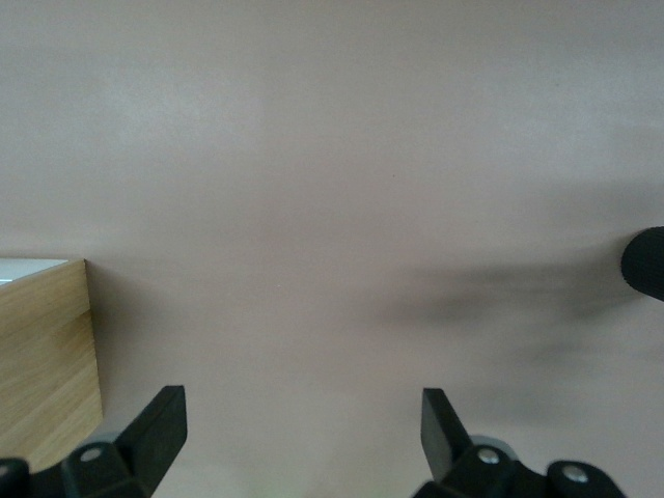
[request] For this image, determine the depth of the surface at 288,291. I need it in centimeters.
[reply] about 57.0cm
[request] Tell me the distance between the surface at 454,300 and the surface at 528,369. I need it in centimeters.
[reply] about 16.0cm
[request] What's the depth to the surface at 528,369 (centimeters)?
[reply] about 59.4cm
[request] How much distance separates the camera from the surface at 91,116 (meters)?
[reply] about 0.522m
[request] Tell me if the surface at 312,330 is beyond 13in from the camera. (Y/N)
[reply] Y
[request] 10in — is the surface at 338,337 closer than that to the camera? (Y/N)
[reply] N
